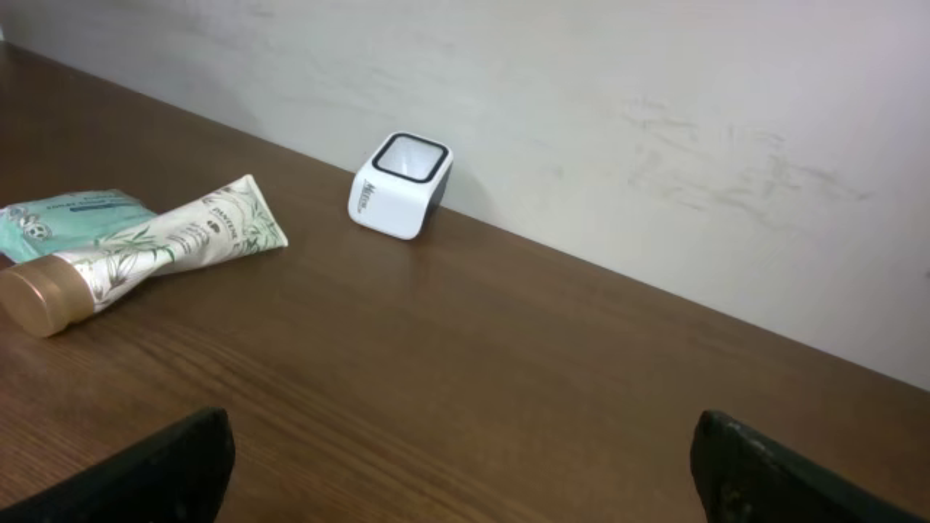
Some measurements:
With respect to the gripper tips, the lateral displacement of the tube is 0.253m left.
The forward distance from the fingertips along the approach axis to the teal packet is 0.255m.
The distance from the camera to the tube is 0.293m.
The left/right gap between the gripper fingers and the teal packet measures 0.305m left.
